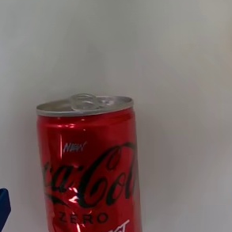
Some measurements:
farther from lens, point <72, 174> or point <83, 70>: point <83, 70>
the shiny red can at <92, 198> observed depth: 15.0 centimeters
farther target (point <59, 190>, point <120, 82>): point <120, 82>
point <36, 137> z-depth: 18.9 centimeters
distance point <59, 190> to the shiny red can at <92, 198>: 1.7 centimeters
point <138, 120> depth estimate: 20.3 centimeters
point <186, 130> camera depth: 21.3 centimeters
